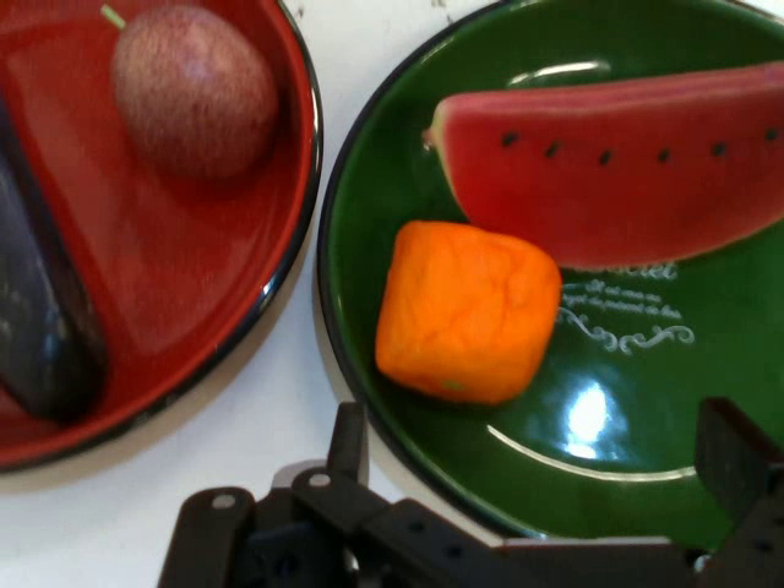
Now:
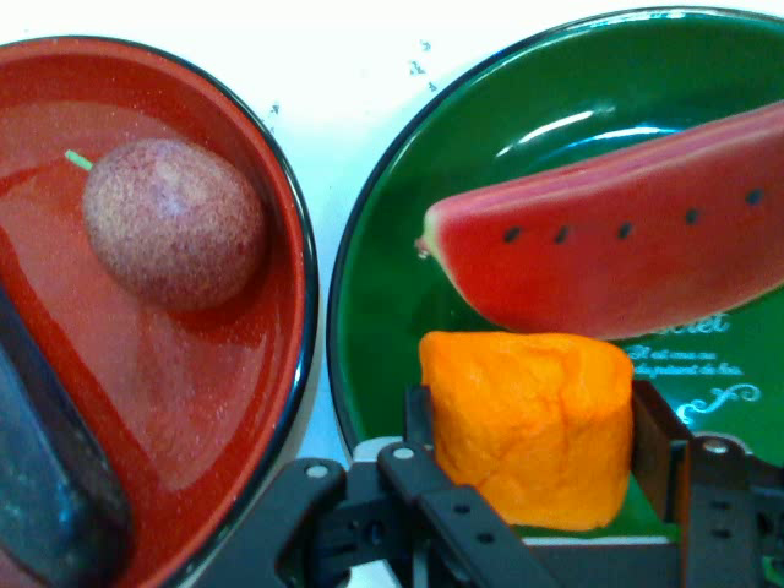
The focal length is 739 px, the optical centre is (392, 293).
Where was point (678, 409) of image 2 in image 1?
[620, 339]
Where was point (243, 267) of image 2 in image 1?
[252, 145]
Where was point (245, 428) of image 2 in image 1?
[227, 296]
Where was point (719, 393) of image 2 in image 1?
[658, 331]
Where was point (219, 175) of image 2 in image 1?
[246, 51]
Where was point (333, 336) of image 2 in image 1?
[327, 219]
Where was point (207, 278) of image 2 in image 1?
[219, 147]
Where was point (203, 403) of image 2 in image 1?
[191, 270]
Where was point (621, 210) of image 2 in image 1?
[607, 137]
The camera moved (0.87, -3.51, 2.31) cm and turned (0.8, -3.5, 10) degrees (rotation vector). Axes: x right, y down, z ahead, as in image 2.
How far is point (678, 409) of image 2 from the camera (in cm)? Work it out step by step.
Same point in image 1: (620, 339)
Lens distortion: small
Corrected for the turn = (620, 339) rotated by (-0.8, 3.5, -10) degrees = (676, 305)
Parallax in y = 305 − 409 = -104 px
Pixels from centre = 305 − 293 = 12 px
Depth = (focal length × move down − pixels from centre × move ahead) / parallax = (739 × (-3.51) − 12 × 2.31) / (-104) = (-2593.89 − 27.72) / (-104) = -2621.61 / (-104) = 25.2 cm
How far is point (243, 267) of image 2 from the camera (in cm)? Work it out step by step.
Same point in image 1: (252, 145)
Lens distortion: small
Corrected for the turn = (252, 145) rotated by (-0.8, 3.5, -10) degrees = (276, 179)
Parallax in y = 179 − 267 = -88 px
Pixels from centre = 179 − 293 = -114 px
Depth = (focal length × move down − pixels from centre × move ahead) / parallax = (739 × (-3.51) − (-114) × 2.31) / (-88) = (-2593.89 − (-263.34)) / (-88) = -2330.55 / (-88) = 26.5 cm
